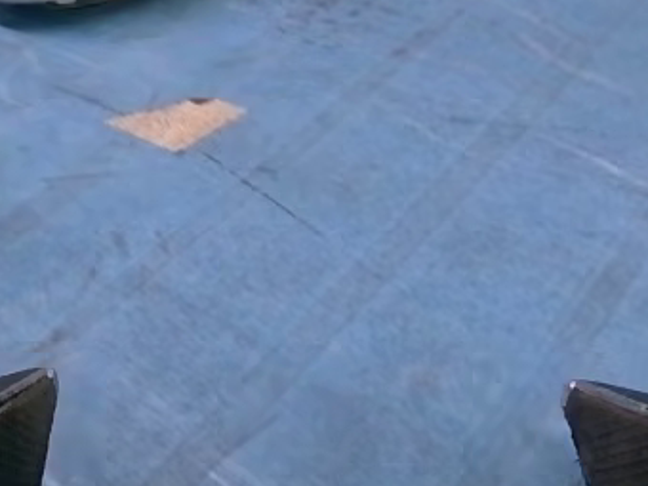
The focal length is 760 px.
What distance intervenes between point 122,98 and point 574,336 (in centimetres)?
13.4

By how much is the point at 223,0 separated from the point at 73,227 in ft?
0.376

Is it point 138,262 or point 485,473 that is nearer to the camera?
point 485,473

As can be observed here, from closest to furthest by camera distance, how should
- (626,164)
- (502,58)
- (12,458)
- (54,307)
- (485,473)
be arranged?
(12,458) < (485,473) < (54,307) < (626,164) < (502,58)

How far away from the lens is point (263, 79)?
21.1 centimetres

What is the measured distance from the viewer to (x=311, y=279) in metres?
0.152

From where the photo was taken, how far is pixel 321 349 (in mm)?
138

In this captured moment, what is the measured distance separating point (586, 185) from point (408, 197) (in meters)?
0.037

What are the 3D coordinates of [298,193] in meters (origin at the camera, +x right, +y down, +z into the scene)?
(-0.006, -0.011, 0.173)

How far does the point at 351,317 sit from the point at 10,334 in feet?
0.221

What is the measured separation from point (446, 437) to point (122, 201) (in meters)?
0.093

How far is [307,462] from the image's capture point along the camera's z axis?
0.393ft

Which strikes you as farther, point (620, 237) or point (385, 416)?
point (620, 237)

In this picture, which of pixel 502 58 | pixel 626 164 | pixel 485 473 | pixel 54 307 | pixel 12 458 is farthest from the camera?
pixel 502 58

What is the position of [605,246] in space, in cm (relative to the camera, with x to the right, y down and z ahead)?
(5.5, 0.1, 15.6)

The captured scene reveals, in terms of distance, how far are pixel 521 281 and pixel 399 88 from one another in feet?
0.243

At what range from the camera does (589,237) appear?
15.9 cm

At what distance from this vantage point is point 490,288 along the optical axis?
0.487 ft

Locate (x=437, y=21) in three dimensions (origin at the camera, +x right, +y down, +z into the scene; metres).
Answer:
(0.032, -0.063, 0.229)

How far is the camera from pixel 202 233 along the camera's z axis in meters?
0.163

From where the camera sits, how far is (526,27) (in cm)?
22.4

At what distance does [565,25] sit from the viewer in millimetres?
224
